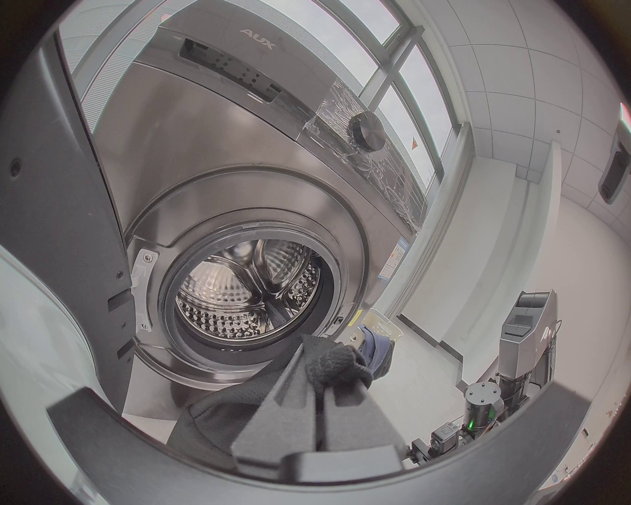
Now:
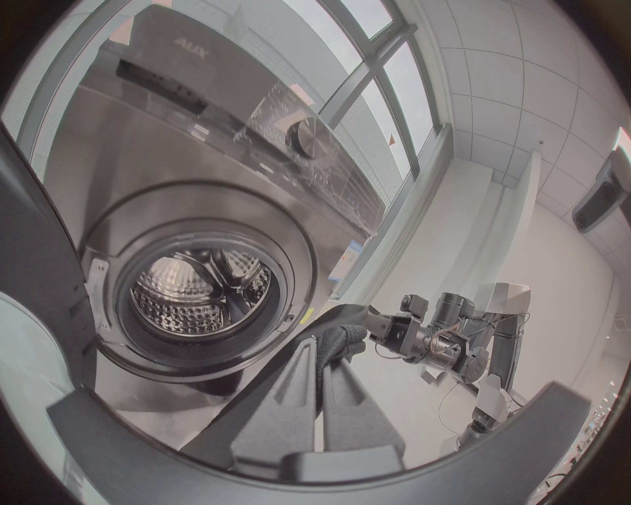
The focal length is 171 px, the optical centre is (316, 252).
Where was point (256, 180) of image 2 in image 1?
[321, 170]
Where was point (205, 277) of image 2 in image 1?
[245, 283]
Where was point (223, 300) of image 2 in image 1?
[262, 306]
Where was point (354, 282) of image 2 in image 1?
[385, 290]
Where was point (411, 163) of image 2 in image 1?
[435, 165]
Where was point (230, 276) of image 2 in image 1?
[269, 282]
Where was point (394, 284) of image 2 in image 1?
[425, 291]
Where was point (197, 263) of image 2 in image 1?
[238, 267]
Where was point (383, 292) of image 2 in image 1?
[414, 300]
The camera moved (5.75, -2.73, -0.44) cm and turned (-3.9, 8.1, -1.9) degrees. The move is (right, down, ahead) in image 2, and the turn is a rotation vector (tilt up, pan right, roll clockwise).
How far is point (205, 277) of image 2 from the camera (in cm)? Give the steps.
Same point in image 1: (245, 283)
Lens distortion: too large to triangulate
Estimated depth ≈ 51.3 cm
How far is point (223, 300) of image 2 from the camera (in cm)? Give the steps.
Same point in image 1: (262, 306)
Lens distortion: too large to triangulate
Estimated depth ≈ 58.7 cm
